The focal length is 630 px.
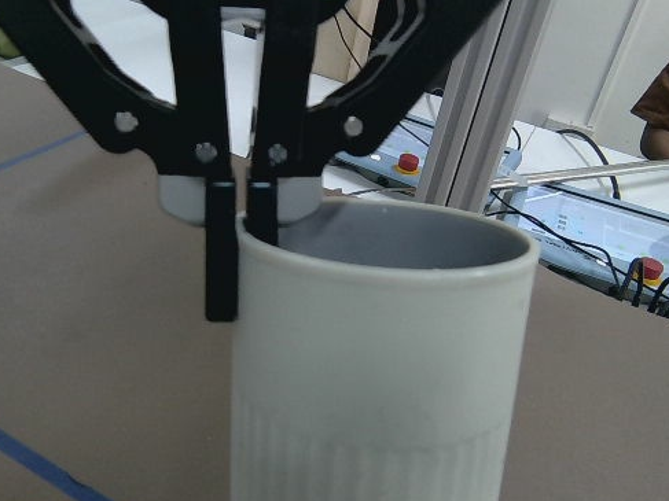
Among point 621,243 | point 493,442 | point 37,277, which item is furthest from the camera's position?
point 621,243

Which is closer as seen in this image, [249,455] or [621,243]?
[249,455]

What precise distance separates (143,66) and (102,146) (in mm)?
1104

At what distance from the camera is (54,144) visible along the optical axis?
0.658 metres

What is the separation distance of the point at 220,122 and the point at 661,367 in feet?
1.611

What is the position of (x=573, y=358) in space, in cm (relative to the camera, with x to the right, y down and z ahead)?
(19.0, 8.6, 51.5)

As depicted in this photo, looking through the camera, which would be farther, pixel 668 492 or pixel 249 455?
pixel 668 492

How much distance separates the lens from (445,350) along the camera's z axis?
5.72 inches

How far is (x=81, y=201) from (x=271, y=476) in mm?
481

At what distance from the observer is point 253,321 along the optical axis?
6.21 inches

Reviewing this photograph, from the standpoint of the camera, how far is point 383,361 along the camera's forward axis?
0.474 ft

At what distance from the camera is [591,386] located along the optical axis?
0.491 m

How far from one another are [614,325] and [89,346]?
16.92 inches

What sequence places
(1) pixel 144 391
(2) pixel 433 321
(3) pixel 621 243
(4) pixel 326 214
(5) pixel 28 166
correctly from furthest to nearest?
1. (3) pixel 621 243
2. (5) pixel 28 166
3. (1) pixel 144 391
4. (4) pixel 326 214
5. (2) pixel 433 321

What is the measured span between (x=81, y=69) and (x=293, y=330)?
76 millimetres

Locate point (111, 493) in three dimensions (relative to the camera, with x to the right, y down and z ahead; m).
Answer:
(-0.122, 0.133, 0.350)

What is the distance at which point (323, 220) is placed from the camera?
7.59 inches

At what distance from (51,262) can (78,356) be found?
111 mm

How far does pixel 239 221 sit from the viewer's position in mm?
161

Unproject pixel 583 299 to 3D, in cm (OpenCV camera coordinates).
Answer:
(22.5, 4.5, 58.5)

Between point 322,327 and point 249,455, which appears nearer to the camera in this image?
point 322,327

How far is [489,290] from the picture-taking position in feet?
0.476

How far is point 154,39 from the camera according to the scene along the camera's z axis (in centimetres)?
130.0
